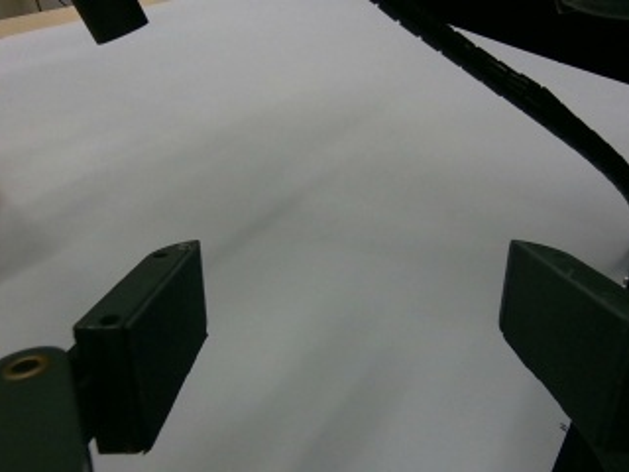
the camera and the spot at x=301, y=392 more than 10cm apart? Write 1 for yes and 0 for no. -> 1
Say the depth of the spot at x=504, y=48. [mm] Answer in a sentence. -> The spot at x=504, y=48 appears at a camera distance of 466mm.
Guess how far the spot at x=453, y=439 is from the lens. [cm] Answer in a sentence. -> Measured from the camera, the spot at x=453, y=439 is 17.7cm away.
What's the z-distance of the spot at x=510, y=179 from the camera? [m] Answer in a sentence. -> The distance from the camera to the spot at x=510, y=179 is 0.312m.
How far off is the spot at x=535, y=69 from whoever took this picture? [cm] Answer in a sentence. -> Along the camera's viewing axis, the spot at x=535, y=69 is 43.6cm out.
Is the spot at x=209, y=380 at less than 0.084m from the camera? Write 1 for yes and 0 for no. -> 0
